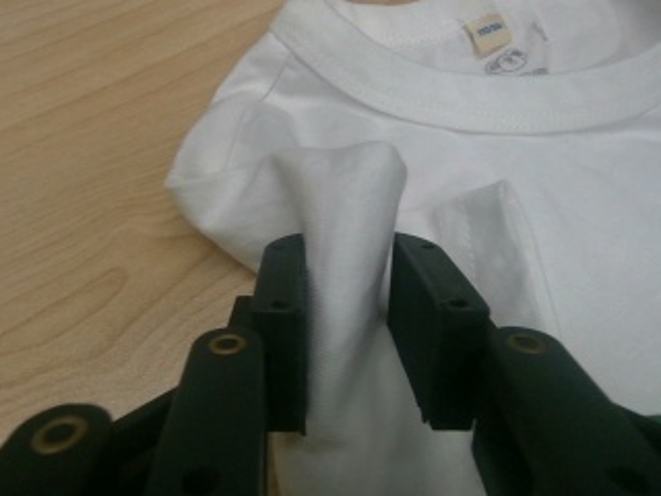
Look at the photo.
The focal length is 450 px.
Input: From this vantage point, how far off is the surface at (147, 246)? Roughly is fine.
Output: Around 12 cm.
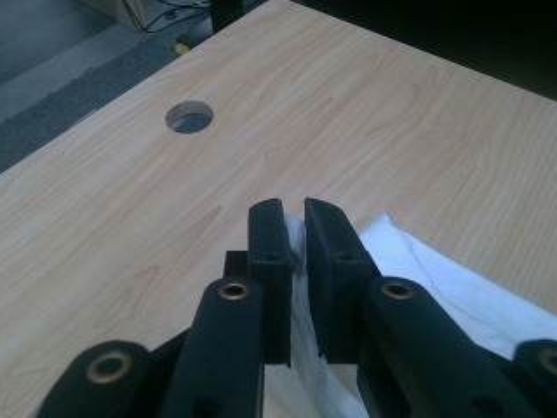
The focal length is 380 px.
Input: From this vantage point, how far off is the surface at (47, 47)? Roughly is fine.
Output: Around 144 cm.
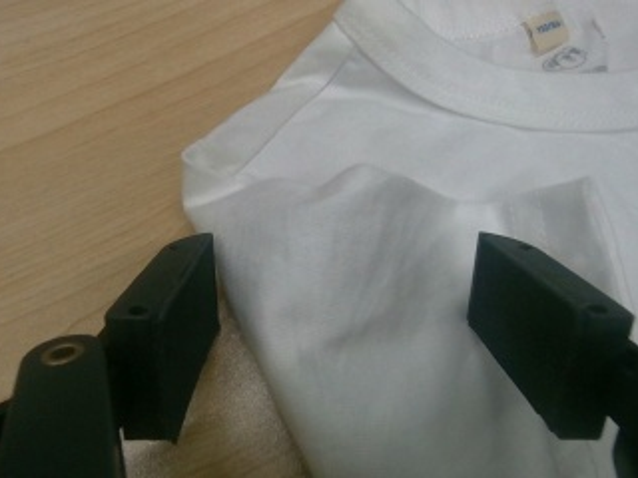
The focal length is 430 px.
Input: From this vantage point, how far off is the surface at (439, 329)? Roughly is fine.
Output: Around 9 cm.
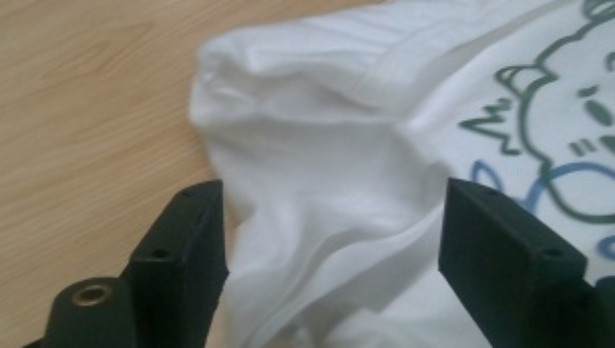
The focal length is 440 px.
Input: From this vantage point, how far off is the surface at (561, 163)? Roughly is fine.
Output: Around 17 cm.
